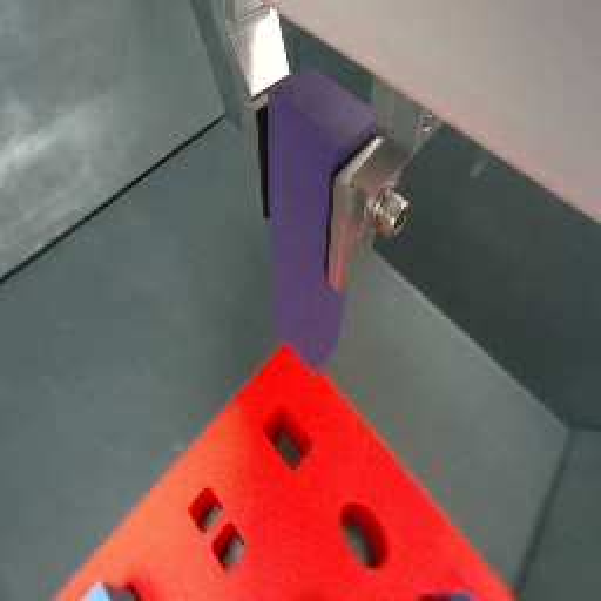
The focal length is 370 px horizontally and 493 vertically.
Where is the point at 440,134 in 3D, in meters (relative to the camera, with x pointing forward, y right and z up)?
(0.336, 0.135, 0.115)

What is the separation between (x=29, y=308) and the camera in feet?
1.216

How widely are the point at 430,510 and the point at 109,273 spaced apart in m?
0.354

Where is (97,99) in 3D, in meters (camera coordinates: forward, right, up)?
(0.425, -0.230, 0.176)

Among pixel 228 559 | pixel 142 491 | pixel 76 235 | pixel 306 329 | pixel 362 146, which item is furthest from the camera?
pixel 76 235

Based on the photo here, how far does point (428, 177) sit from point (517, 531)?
9.82 inches

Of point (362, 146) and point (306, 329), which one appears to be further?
point (306, 329)

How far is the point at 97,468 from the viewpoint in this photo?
31.0cm

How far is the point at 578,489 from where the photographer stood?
1.009 feet

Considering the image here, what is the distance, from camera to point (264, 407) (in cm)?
29.1

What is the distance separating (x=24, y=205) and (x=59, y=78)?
0.114m

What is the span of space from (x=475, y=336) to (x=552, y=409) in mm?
85

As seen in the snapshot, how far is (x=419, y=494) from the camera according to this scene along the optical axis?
0.269 m

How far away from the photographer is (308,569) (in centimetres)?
24.4

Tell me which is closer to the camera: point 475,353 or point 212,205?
point 475,353

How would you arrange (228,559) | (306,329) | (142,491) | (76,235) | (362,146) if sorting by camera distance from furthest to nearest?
(76,235) → (142,491) → (228,559) → (306,329) → (362,146)

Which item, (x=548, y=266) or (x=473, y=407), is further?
(x=473, y=407)

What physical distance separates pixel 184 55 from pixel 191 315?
0.917 ft

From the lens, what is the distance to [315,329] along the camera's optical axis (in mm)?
179

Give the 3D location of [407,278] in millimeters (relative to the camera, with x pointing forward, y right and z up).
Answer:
(412, 128, 19)

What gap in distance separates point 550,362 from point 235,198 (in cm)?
35.8

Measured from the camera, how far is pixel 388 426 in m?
0.341

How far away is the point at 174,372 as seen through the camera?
1.153 ft
